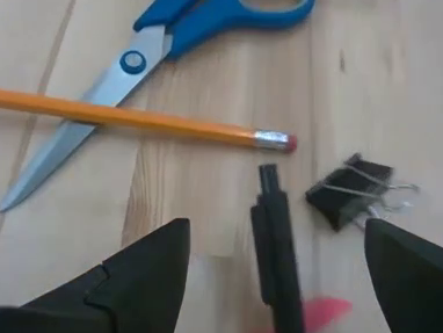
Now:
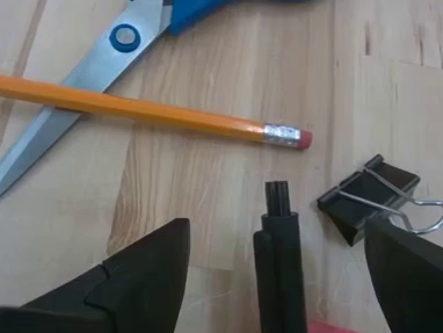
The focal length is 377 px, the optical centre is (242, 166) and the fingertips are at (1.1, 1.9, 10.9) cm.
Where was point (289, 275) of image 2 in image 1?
[283, 242]
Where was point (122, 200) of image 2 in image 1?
[133, 199]
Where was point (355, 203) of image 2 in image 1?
[338, 193]
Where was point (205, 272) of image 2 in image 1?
[207, 259]
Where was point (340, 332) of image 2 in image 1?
[331, 300]
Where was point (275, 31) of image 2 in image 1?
[261, 55]
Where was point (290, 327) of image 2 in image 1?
[286, 288]
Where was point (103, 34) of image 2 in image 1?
[114, 59]
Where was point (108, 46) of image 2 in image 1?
[118, 69]
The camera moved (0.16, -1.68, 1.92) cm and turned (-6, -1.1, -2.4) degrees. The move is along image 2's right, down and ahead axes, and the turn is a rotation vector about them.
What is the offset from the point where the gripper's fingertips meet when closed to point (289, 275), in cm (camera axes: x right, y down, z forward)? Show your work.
Match in image 1: (283, 242)
Lens distortion: small
With the camera's turn undone = (283, 242) rotated by (6, 1.1, 2.4) degrees = (287, 204)
Shift in y = 204 - 275 = -71 px
Pixels from centre = 204 - 166 = 38 px
Depth = (focal length · move down - pixels from centre · move ahead) / shift = (377 · (-1.68) - 38 · 1.92) / (-71) = (-633.36 - 72.96) / (-71) = -706.32 / (-71) = 9.9 cm
Right of the camera = (x - centre x) · depth / focal length = (289 - 242) · 9.9 / 377 = 1.2 cm
Down from the camera = (y - centre y) · depth / focal length = (275 - 166) · 9.9 / 377 = 2.9 cm
From the fingertips = (right, down, depth) - fingertips = (1.2, 2.9, 9.9) - (1.1, 1.9, 10.9) = (0.1, 1.0, -1.0) cm
Between the fingers? yes
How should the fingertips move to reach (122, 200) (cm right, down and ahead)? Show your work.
Match in image 1: (133, 199)
Lens distortion: small
With the camera's turn undone = (133, 199) rotated by (6, 1.1, 2.4) degrees = (141, 155)
Shift in y = 155 - 200 = -45 px
Pixels from centre = 155 - 166 = -11 px
Depth = (focal length · move down - pixels from centre · move ahead) / shift = (377 · (-1.68) - (-11) · 1.92) / (-45) = (-633.36 - (-21.12)) / (-45) = -612.24 / (-45) = 13.6 cm
Right of the camera = (x - centre x) · depth / focal length = (122 - 242) · 13.6 / 377 = -4.3 cm
Down from the camera = (y - centre y) · depth / focal length = (200 - 166) · 13.6 / 377 = 1.2 cm
From the fingertips = (right, down, depth) - fingertips = (-4.3, 1.2, 13.6) - (1.1, 1.9, 10.9) = (-5.4, -0.7, 2.7) cm
Between the fingers? no
